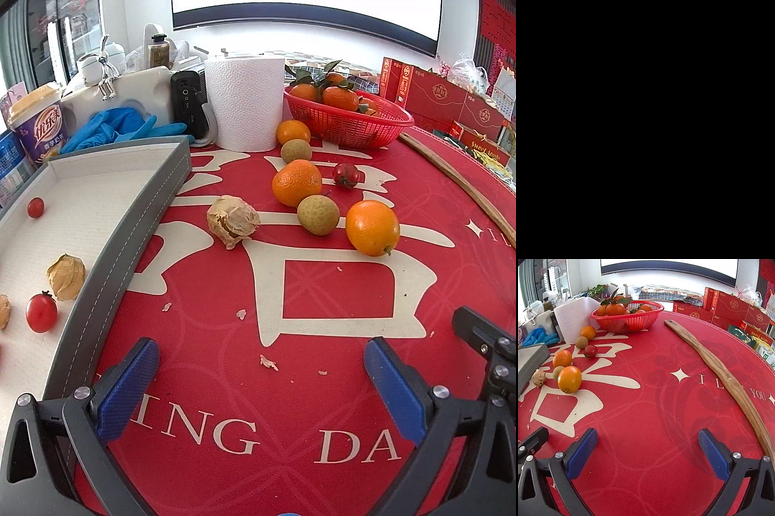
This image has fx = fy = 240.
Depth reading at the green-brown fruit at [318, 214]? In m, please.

about 0.143 meters

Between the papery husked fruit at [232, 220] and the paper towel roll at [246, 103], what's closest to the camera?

the papery husked fruit

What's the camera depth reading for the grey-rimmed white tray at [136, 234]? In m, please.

about 0.137 meters

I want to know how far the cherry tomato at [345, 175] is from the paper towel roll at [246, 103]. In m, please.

about 0.113 meters

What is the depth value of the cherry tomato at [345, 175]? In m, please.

about 0.178 meters

